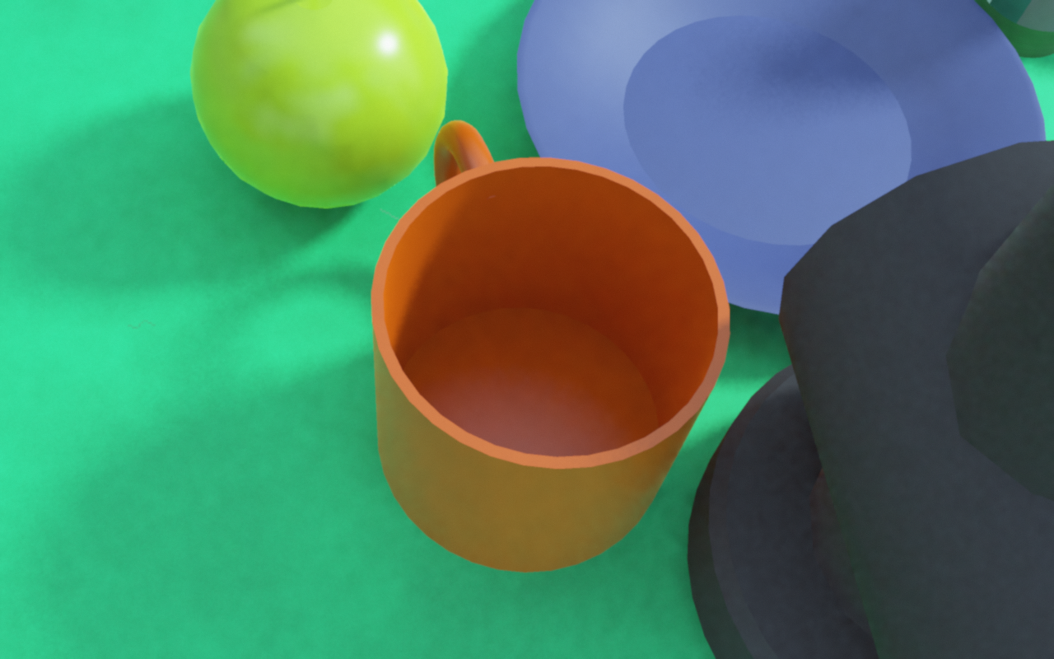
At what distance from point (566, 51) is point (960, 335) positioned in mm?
225

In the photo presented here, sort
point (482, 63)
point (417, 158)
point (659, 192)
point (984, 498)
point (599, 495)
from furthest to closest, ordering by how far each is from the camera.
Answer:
point (482, 63) > point (659, 192) > point (417, 158) > point (599, 495) > point (984, 498)

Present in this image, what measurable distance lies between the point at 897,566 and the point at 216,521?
0.194 m

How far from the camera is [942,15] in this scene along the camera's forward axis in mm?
437

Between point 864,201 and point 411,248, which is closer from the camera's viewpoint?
point 411,248

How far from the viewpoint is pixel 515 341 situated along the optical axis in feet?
1.195

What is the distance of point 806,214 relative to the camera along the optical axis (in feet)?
1.317

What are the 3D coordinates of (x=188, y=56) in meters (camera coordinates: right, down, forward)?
(-0.126, -0.101, 0.415)

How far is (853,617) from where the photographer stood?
0.295 meters

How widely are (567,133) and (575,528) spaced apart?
15.3cm

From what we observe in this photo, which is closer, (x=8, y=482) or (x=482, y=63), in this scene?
(x=8, y=482)

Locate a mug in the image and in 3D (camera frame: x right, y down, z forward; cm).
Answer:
[538,353], at (0.4, 0.8, 36.3)

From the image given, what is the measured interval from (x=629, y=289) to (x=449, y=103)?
4.77 inches

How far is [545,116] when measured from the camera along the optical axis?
39.0cm

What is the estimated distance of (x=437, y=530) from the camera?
32.3 centimetres

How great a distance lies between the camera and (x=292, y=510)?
33.3 centimetres

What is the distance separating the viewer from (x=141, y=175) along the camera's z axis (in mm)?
387

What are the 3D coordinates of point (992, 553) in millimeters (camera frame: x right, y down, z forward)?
(90, 43, 216)
